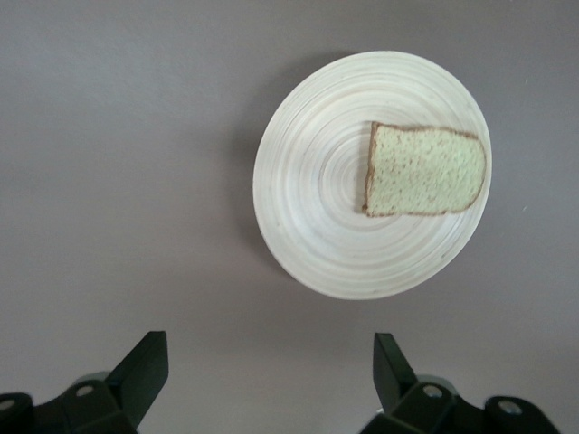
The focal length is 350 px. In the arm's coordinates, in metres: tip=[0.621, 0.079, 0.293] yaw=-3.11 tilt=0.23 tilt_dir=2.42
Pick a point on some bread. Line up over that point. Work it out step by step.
Bread: at (425, 169)
Going straight down, the gripper lands at: (244, 215)
Error right in the picture ≈ 0.222 m
Error up in the picture ≈ 0.053 m
Picture right, in the arm's axes = (cos(yaw), sin(yaw)) = (cos(-3.11), sin(-3.11)) = (-1.000, -0.032)
Picture up, in the arm's axes = (-sin(yaw), cos(yaw)) = (0.032, -1.000)
Move = error right × picture right + error up × picture up = 0.222 × (-1.000, -0.032) + 0.053 × (0.032, -1.000) = (-0.220, -0.060) m
Goal = tip + move = (0.621, 0.079) + (-0.220, -0.060) = (0.401, 0.019) m
Length of the move = √((-0.220)² + (-0.060)²) = 0.228 m
Already lined up (within 0.02 m)? 0.228 ≥ 0.02, so no
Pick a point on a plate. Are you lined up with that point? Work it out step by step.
Plate: at (345, 253)
Going straight down, the gripper lands at: (244, 215)
Error right in the picture ≈ 0.127 m
Error up in the picture ≈ -0.055 m
Picture right, in the arm's axes = (cos(yaw), sin(yaw)) = (cos(-3.11), sin(-3.11)) = (-1.000, -0.032)
Picture up, in the arm's axes = (-sin(yaw), cos(yaw)) = (0.032, -1.000)
Move = error right × picture right + error up × picture up = 0.127 × (-1.000, -0.032) + (-0.055) × (0.032, -1.000) = (-0.129, 0.051) m
Goal = tip + move = (0.621, 0.079) + (-0.129, 0.051) = (0.492, 0.130) m
Length of the move = √((-0.129)² + 0.051²) = 0.139 m
Lined up (within 0.02 m)? 0.139 ≥ 0.02, so no
